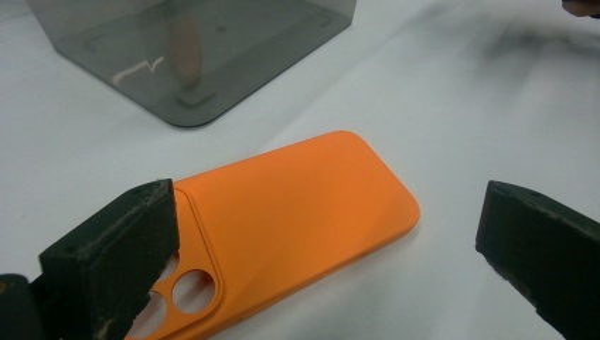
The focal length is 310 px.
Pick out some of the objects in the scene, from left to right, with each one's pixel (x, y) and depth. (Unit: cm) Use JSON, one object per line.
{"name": "gray translucent plastic container", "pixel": [130, 65], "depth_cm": 17.8}
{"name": "orange phone case", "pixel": [265, 227], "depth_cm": 14.8}

